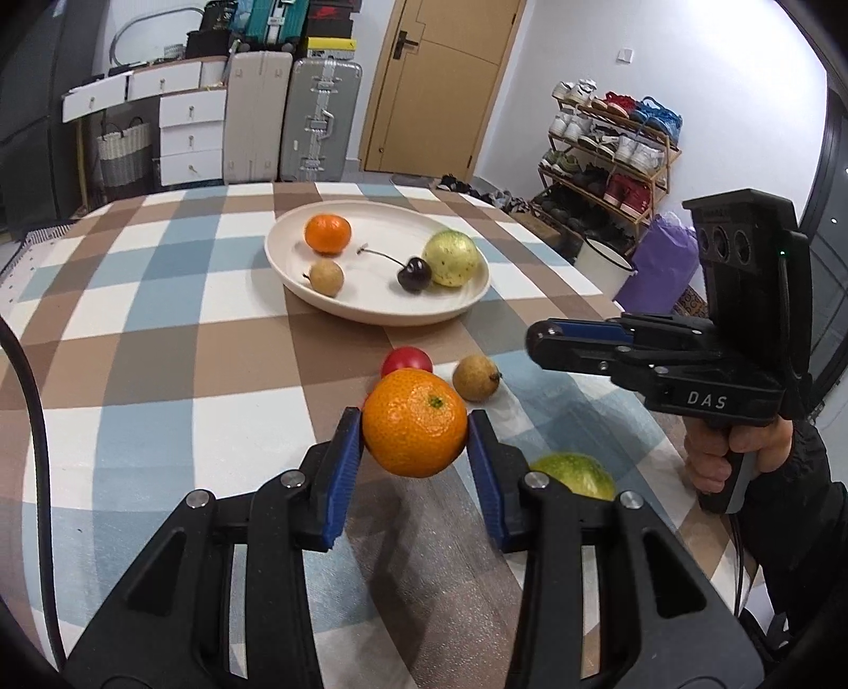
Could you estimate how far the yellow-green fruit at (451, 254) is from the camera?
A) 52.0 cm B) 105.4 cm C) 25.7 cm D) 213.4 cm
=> C
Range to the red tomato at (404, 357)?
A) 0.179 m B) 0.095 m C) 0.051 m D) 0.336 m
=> A
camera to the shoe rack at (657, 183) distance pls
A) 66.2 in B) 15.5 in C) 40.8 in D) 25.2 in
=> C
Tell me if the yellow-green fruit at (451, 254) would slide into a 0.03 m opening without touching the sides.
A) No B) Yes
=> A
